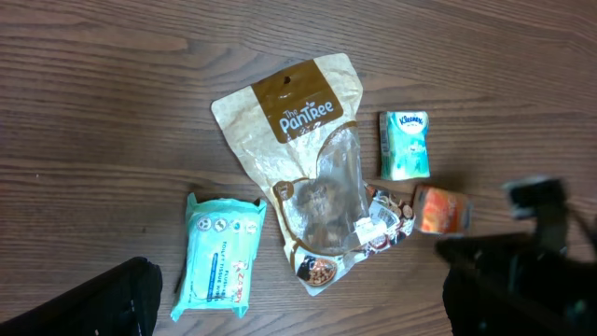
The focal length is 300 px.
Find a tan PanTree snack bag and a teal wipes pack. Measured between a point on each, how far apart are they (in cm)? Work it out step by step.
Tan PanTree snack bag: pixel (284, 118), depth ~ 28.5 cm
Teal wipes pack: pixel (225, 220), depth ~ 29.3 cm
Offset in the image plane ~ 11.4 cm
Depth offset = 29.3 - 28.5 = 0.8 cm
Straight-line distance = sqrt(offset in the image plane**2 + depth offset**2) = sqrt(11.4**2 + 0.8**2) = 11.4 cm
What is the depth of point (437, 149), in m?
0.38
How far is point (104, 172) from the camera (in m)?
0.28
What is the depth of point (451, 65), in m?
0.36
